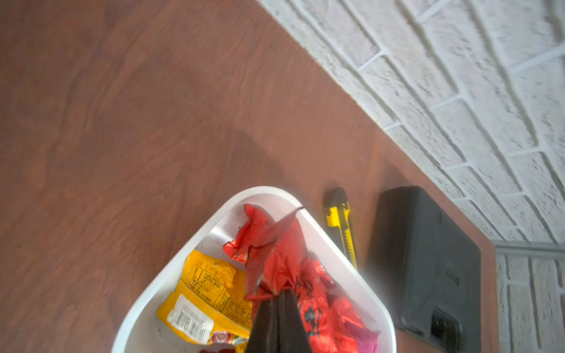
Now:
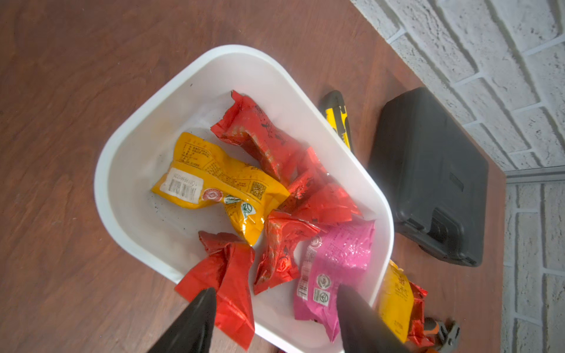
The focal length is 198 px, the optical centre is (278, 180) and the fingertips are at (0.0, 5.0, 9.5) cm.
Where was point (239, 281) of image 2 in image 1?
out of view
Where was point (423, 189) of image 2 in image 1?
[423, 291]
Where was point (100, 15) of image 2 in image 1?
[129, 138]
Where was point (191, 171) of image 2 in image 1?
[202, 308]
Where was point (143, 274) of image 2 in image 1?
out of view
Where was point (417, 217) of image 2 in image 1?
[417, 323]
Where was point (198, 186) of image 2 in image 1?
[208, 328]
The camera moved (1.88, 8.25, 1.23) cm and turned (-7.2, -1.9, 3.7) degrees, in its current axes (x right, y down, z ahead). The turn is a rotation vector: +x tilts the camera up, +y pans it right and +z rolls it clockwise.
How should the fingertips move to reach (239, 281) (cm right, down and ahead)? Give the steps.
In image 1: out of view, so can't triangulate
Depth: about 12.5 cm
Right of the camera: about -2.5 cm
Down from the camera: about 5.9 cm
Offset = (right, down, depth) - fingertips = (-2.5, 5.9, 12.5) - (0.0, 5.0, 9.5) = (-2.5, 0.9, 3.0) cm
Would closing now pinch that exact spot? no
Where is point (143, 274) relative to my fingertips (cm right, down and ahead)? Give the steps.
In image 1: out of view, so can't triangulate
Depth: about 16.9 cm
Right of the camera: about -11.6 cm
Down from the camera: about 7.5 cm
Offset = (right, down, depth) - fingertips = (-11.6, 7.5, 16.9) - (0.0, 5.0, 9.5) = (-11.6, 2.5, 7.4) cm
Would closing now pinch that exact spot? no
